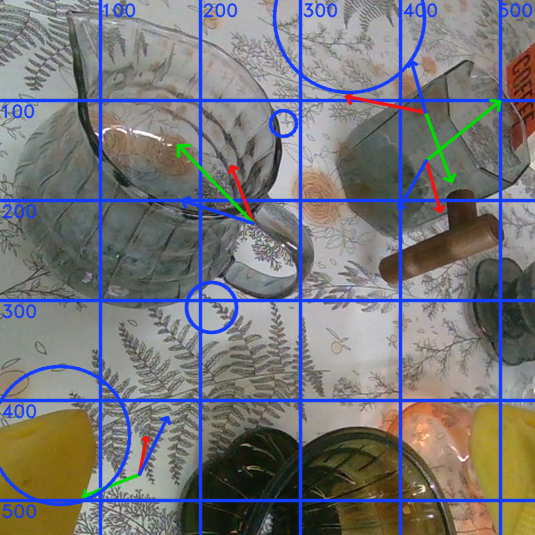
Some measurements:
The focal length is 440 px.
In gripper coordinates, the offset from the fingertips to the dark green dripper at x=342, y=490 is 1 inch to the right, 5 inches down and 3 inches forward.
